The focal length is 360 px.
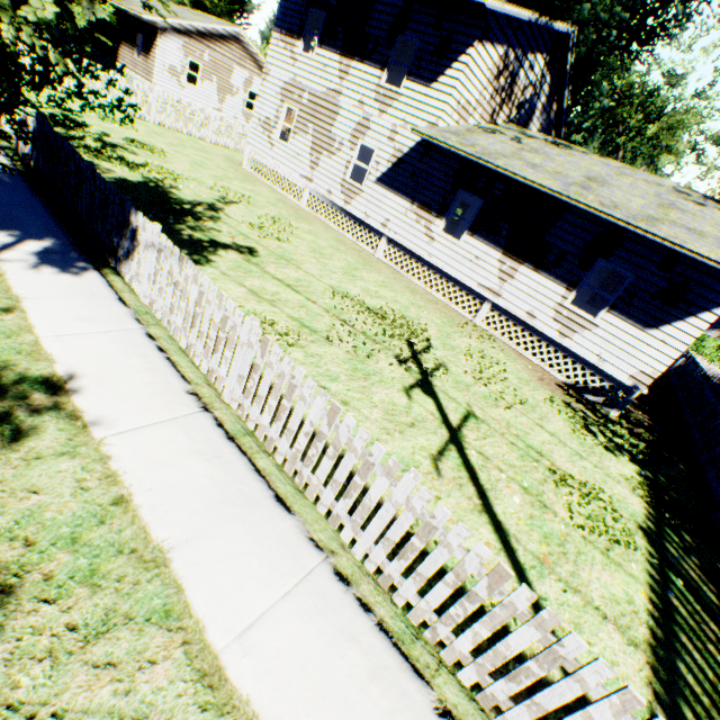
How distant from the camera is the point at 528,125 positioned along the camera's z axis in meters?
17.1

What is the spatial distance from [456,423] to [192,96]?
32.3m

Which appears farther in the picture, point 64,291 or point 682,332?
point 682,332

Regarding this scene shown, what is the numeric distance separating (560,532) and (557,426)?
368 centimetres

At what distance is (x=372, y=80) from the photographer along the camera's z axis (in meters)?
13.8

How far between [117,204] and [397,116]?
37.4ft

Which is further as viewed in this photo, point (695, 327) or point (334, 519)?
point (695, 327)

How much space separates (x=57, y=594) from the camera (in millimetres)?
2482

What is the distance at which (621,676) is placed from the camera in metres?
3.87

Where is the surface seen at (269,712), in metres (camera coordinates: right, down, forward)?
(-0.61, 2.39, 2.44)

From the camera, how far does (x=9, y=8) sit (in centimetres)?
239

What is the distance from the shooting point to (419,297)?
12742 mm

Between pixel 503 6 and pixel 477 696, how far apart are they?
608 inches

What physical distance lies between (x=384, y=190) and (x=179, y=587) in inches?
567

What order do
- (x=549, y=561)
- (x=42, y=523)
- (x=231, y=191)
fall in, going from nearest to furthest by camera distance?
(x=42, y=523), (x=549, y=561), (x=231, y=191)

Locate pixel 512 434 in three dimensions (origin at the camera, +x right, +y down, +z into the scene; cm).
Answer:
(309, 152, 729)

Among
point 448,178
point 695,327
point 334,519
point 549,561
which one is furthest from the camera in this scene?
point 448,178

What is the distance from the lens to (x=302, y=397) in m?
3.80

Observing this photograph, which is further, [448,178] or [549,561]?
[448,178]

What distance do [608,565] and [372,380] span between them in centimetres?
452

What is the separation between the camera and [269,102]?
17.2 meters

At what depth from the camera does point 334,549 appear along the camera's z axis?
3.59 metres

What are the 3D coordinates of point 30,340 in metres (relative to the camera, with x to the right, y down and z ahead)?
(-3.79, -0.23, 4.14)
